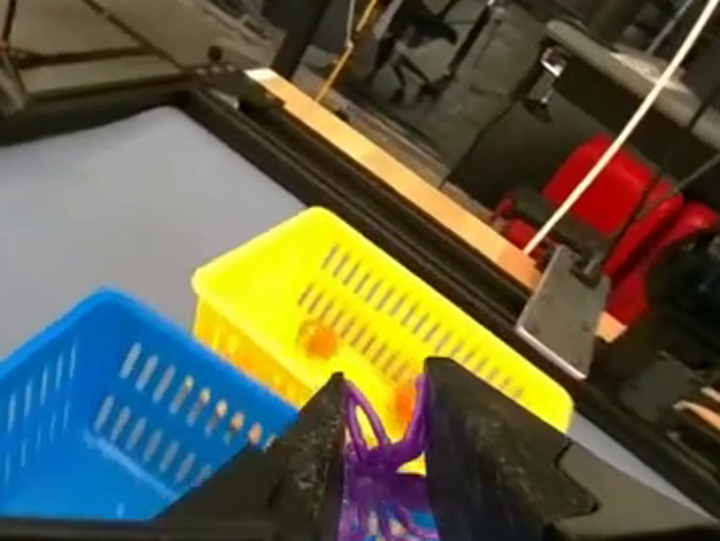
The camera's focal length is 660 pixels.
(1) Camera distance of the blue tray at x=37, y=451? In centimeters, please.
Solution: 20.5 centimeters.
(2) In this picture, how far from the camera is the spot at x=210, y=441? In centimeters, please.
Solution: 21.9 centimeters.
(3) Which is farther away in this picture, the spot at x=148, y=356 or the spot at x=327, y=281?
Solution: The spot at x=327, y=281.
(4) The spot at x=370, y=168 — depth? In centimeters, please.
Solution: 54.7 centimeters.
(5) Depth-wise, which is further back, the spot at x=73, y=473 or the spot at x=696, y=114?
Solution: The spot at x=696, y=114.
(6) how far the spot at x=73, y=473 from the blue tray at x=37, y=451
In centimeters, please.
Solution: 1.6 centimeters.
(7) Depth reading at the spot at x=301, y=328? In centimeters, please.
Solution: 32.4 centimeters.
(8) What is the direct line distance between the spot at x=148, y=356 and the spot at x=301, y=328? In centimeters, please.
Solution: 11.8 centimeters.
